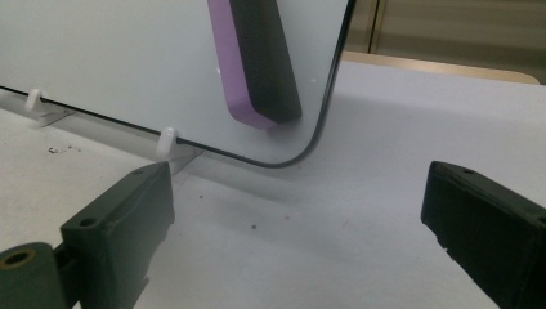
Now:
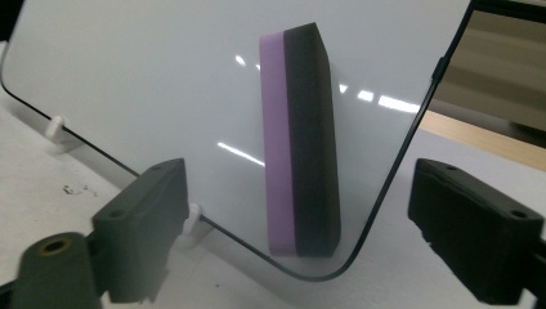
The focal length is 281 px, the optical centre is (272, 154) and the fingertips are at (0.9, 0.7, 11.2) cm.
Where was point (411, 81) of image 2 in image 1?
out of view
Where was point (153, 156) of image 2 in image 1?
[129, 103]
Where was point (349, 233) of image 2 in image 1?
[309, 107]
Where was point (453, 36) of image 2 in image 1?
out of view
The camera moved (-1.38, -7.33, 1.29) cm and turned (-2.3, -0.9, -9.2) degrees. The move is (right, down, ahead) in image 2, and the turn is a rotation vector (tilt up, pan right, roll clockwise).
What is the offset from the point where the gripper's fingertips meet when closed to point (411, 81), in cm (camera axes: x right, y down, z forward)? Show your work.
Same point in image 1: out of view, so can't triangulate
Estimated depth ≈ 15.5 cm
Right of the camera = (x - centre x) * depth / focal length = (411 - 272) * 15.5 / 281 = 7.7 cm
Down from the camera = (y - centre y) * depth / focal length = (81 - 154) * 15.5 / 281 = -4.0 cm
From the fingertips = (right, down, depth) - fingertips = (7.7, -4.0, 15.5) - (0.9, 0.7, 11.2) = (6.8, -4.7, 4.3) cm
Between the fingers? no
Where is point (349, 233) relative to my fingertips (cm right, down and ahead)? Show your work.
Same point in image 1: (309, 107)
Lens distortion: small
With the camera's turn undone = (309, 107) rotated by (2.3, 0.9, 9.2) degrees = (322, 102)
Parallax in y = 102 - 233 = -131 px
Pixels from centre = 102 - 154 = -52 px
Depth = (focal length * move down - pixels from centre * move ahead) / parallax = (281 * (-7.33) - (-52) * 1.29) / (-131) = (-2059.73 - (-67.08)) / (-131) = -1992.65 / (-131) = 15.2 cm
Right of the camera = (x - centre x) * depth / focal length = (349 - 272) * 15.2 / 281 = 4.2 cm
Down from the camera = (y - centre y) * depth / focal length = (233 - 154) * 15.2 / 281 = 4.3 cm
From the fingertips = (right, down, depth) - fingertips = (4.2, 4.3, 15.2) - (0.9, 0.7, 11.2) = (3.3, 3.6, 4.0) cm
Between the fingers? no
